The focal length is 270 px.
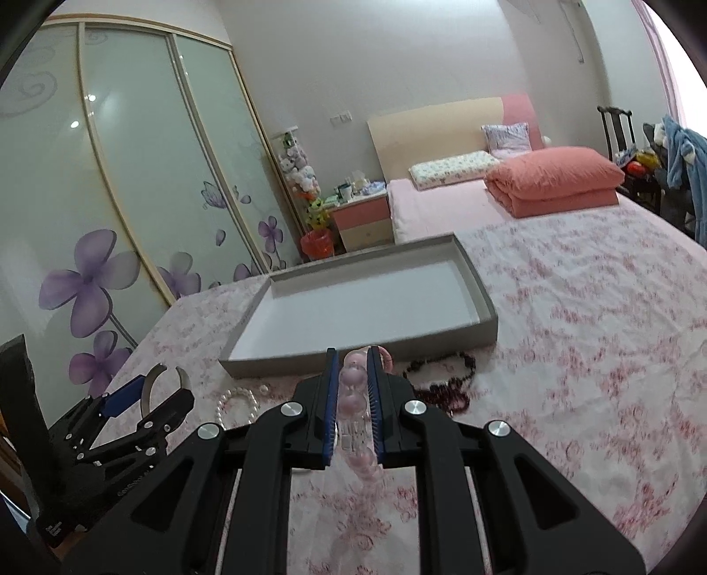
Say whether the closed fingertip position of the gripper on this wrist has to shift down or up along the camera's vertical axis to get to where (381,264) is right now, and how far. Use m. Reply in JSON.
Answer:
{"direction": "up", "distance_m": 0.072}

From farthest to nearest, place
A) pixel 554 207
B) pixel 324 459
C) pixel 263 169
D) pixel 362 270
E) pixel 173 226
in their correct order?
pixel 263 169
pixel 173 226
pixel 554 207
pixel 362 270
pixel 324 459

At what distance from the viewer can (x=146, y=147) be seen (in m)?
0.902

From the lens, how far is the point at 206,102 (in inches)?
52.44

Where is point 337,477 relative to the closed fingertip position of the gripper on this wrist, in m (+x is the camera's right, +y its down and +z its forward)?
(-0.014, 0.118, 0.053)

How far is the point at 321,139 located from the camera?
2076 mm

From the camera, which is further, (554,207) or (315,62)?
(315,62)

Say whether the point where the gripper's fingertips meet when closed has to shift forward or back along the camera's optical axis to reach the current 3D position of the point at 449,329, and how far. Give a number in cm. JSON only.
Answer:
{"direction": "forward", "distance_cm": 10.8}

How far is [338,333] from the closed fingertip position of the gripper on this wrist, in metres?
0.211

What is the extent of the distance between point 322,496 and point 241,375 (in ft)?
0.646

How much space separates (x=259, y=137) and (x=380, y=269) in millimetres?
2183

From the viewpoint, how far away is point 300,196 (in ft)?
7.190

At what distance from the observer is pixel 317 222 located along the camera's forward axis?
225.5 cm

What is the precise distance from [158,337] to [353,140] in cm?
210.7

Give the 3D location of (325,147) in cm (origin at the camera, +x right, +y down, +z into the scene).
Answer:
(-23.3, -119.5, 210.9)

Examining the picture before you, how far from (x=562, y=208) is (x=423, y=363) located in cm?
121.5

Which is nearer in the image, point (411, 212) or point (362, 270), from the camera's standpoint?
point (362, 270)

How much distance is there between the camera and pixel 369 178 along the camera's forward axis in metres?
2.222

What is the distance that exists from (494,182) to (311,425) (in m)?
1.628

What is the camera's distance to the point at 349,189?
2.101 metres

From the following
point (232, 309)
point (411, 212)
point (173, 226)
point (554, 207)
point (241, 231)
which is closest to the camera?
point (232, 309)

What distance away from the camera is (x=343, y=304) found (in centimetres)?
38.9

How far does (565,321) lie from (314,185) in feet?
7.186

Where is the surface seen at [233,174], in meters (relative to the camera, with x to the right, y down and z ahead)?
(-0.806, -0.756, 1.596)

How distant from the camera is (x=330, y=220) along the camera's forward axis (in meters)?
2.215

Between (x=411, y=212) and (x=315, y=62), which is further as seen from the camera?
(x=315, y=62)

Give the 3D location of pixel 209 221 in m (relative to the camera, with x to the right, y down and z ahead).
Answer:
(-0.813, -0.373, 1.365)
